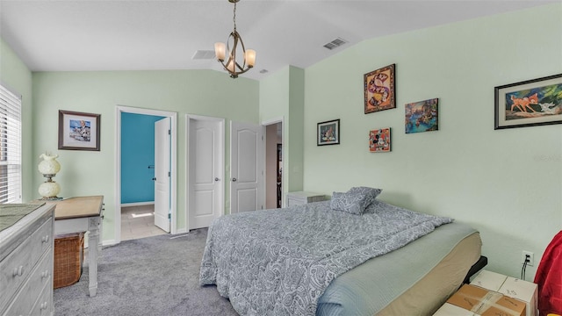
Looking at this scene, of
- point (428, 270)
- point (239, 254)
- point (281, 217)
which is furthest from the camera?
point (281, 217)

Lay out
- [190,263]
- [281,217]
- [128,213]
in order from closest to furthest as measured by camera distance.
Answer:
[281,217], [190,263], [128,213]

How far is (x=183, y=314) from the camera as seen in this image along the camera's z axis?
2.03 meters

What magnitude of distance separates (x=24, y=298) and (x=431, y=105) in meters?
3.51

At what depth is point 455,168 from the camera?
2.59 meters

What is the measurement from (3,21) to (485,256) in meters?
4.72

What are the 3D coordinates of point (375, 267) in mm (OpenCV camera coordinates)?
(523, 606, 1387)

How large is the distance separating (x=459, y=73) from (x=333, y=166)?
195cm

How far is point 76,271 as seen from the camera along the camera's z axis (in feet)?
8.37

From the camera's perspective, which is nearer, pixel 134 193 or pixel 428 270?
pixel 428 270

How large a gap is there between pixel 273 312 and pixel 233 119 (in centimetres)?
374

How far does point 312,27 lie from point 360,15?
595 millimetres

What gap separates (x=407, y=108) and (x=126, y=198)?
6.68m

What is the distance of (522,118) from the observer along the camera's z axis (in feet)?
7.14

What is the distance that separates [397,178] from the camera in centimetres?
308

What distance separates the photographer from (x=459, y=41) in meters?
2.56

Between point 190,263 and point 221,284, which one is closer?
point 221,284

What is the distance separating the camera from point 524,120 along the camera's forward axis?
2.17 metres

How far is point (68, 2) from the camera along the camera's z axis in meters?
2.00

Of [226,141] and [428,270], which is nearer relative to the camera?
[428,270]

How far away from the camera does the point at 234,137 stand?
4.71m

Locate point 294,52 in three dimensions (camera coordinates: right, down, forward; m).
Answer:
(0.21, -1.60, 3.78)

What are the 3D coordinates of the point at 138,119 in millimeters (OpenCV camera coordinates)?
(-3740, -1001, 6559)
